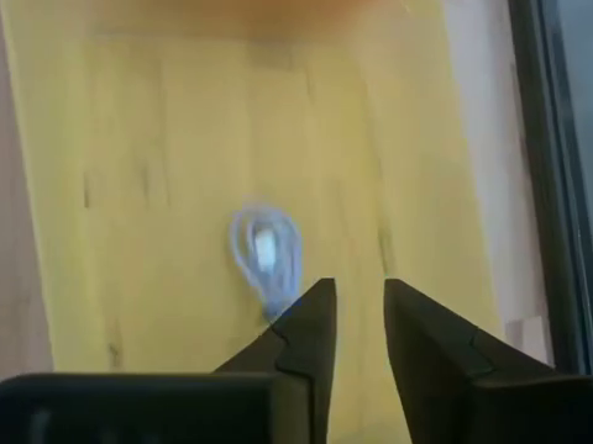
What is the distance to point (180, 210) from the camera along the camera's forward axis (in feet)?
0.694

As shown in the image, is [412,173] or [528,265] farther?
[528,265]

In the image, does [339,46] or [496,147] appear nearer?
[339,46]

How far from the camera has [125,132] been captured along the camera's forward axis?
0.206m

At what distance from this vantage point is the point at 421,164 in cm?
26.8

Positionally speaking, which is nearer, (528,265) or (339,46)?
(339,46)

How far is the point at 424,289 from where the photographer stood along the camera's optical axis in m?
0.258

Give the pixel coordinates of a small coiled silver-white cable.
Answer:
(266, 250)

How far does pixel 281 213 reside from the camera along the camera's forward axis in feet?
0.757

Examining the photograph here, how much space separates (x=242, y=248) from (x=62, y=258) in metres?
0.084

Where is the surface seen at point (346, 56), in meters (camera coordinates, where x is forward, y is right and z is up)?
(0.256, 0.032, 0.107)

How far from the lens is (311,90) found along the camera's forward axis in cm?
24.5

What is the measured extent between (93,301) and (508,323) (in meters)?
0.270

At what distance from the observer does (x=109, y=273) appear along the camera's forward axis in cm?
19.7

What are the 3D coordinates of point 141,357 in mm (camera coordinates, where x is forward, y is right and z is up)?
(198, -75, -66)

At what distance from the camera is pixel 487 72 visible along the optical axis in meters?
0.301

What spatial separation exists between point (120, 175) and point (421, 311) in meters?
0.170

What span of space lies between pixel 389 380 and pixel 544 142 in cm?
21.9
